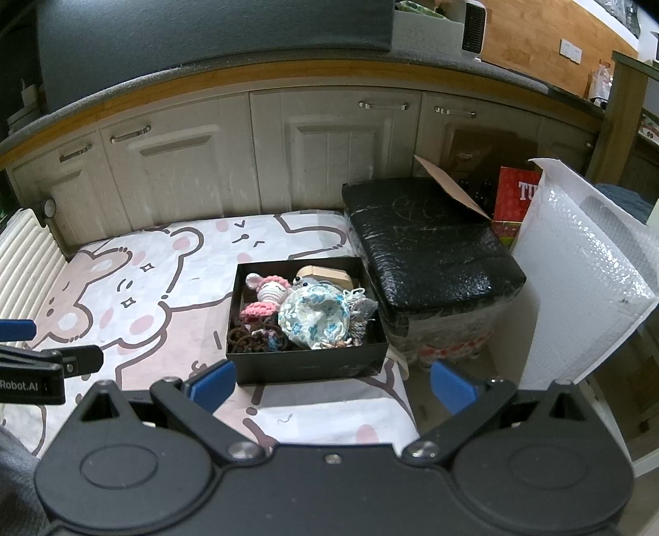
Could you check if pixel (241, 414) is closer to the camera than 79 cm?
Yes
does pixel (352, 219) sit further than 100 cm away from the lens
No
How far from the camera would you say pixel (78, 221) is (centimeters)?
58.6 cm
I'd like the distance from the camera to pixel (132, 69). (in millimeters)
367 mm
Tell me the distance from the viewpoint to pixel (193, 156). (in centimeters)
56.2 cm
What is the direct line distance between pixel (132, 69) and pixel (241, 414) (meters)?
0.623 m
